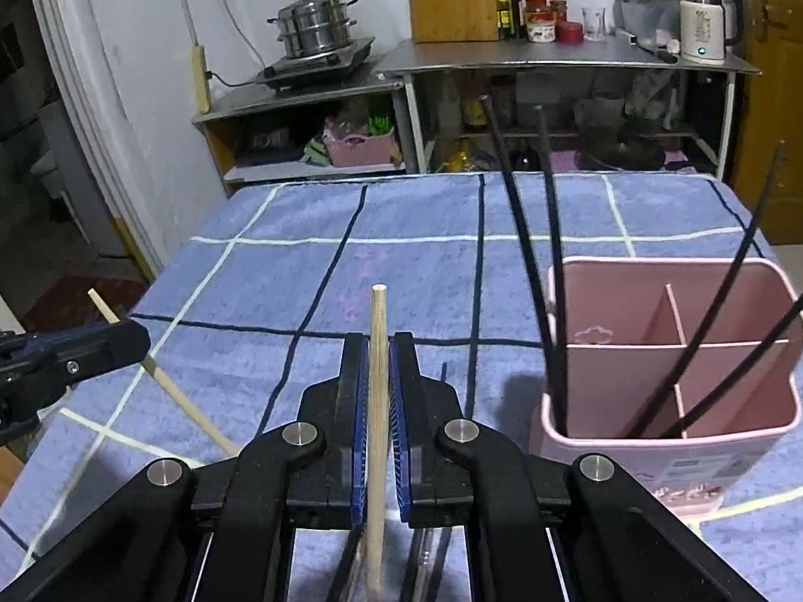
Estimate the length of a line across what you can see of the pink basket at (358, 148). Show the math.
Real span ≈ 21.9 cm
Edges: (327, 149), (396, 146)
Span in pixels = sqrt((396 - 327)^2 + (149 - 146)^2) = 69 px
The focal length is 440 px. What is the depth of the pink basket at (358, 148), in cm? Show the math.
Depth = focal length * real span / span in pixels = 440 * 21.9 / 69 = 139.7 cm
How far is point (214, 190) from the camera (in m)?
1.52
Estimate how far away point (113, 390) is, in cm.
37.9
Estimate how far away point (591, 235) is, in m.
0.44
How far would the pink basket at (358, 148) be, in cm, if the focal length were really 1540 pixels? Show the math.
Depth = focal length * real span / span in pixels = 1540 * 21.9 / 69 = 488.8 cm
